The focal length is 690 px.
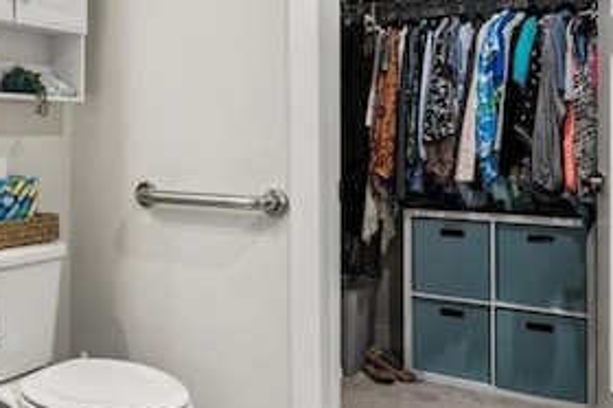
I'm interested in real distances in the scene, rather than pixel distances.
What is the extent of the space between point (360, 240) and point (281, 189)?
4.56 feet

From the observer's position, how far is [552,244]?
3051 millimetres

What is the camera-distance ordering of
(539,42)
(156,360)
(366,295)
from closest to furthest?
(156,360) → (539,42) → (366,295)

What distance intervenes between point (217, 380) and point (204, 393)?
7 cm

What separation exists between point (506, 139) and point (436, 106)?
1.06 feet

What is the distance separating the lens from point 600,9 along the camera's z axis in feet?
7.64

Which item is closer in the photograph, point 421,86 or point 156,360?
point 156,360

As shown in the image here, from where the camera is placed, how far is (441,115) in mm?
3073

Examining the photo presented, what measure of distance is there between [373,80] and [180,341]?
5.34 feet

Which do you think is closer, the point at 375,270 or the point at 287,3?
the point at 287,3

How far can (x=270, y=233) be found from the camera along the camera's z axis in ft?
6.46

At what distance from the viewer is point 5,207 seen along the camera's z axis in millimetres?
1917

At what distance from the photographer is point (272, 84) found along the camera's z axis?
1922 millimetres

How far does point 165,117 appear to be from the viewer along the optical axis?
2110 mm

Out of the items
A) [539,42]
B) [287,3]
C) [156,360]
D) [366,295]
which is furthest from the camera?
[366,295]

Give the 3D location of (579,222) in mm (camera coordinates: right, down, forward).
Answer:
(1089, 60, 2989)

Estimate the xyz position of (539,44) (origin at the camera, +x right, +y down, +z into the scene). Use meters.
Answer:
(0.94, -0.66, 2.92)

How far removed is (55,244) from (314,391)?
2.78 feet

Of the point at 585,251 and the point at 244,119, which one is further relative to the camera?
the point at 585,251

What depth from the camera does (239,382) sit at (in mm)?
2065

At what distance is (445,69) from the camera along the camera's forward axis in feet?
10.1

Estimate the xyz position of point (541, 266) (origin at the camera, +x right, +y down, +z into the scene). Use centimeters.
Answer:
(96, 25, 307)

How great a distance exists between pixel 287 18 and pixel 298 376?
979 millimetres
